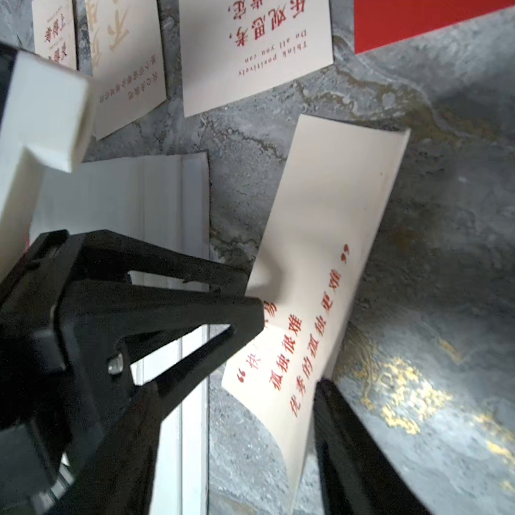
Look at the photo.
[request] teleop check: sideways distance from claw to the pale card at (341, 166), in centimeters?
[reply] Right by 4.3 centimeters.
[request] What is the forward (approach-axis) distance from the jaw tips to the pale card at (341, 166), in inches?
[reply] 2.9 inches.
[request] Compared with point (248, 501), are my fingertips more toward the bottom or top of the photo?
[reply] Top.
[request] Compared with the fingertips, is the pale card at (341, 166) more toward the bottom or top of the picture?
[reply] Top.
